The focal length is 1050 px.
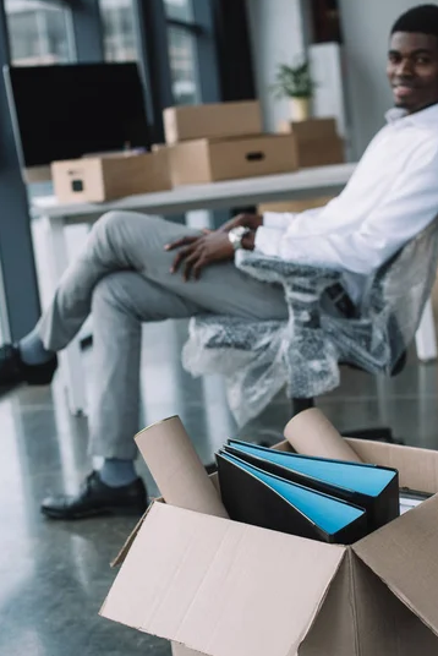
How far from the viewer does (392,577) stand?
4.10ft

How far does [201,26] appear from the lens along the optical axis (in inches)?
292

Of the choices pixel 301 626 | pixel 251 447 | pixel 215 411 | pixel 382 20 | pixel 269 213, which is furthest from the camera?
pixel 382 20

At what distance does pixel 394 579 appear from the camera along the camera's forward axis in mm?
1248

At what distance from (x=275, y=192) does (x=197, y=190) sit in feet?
0.95

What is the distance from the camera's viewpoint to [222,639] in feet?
4.19

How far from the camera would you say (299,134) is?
4388mm

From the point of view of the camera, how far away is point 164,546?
141cm

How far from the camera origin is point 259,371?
8.61 feet

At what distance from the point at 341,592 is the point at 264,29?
271 inches

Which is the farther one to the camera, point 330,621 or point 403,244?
point 403,244

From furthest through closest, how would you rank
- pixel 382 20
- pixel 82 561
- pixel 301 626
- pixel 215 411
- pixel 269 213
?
1. pixel 382 20
2. pixel 215 411
3. pixel 269 213
4. pixel 82 561
5. pixel 301 626

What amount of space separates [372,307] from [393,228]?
22 centimetres

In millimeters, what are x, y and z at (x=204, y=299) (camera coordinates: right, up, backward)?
(-35, 72, -2649)

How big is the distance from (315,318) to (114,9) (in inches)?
158

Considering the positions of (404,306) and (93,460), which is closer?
(404,306)

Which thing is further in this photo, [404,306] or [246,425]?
[246,425]

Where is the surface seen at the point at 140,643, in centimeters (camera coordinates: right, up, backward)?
(-15, -59, -196)

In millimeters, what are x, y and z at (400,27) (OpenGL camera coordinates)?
(471, 778, -2732)

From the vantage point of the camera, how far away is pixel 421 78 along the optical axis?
271cm

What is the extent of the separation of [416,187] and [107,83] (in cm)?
168

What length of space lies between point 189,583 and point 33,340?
1.67 meters

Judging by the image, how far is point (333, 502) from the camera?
1.37 meters
